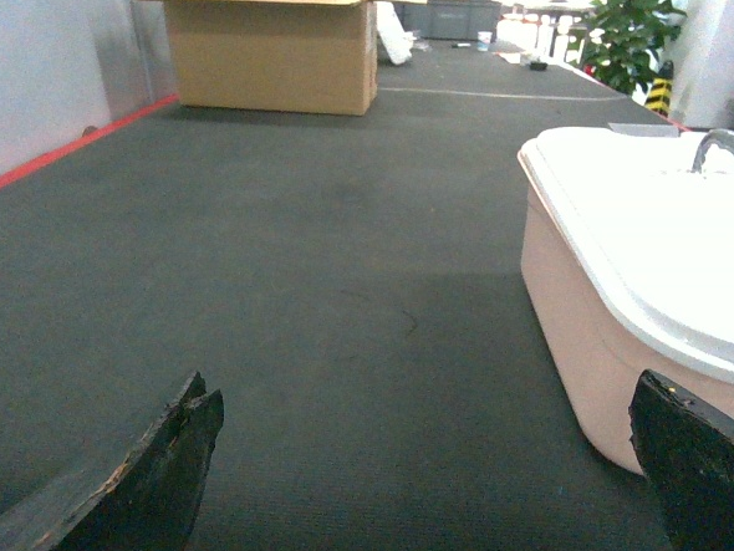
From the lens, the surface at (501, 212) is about 727 mm away.
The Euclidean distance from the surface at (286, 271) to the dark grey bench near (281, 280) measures 20 mm.
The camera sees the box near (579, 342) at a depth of 352 mm.
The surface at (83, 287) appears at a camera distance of 532 mm.
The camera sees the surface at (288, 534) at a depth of 309 mm.
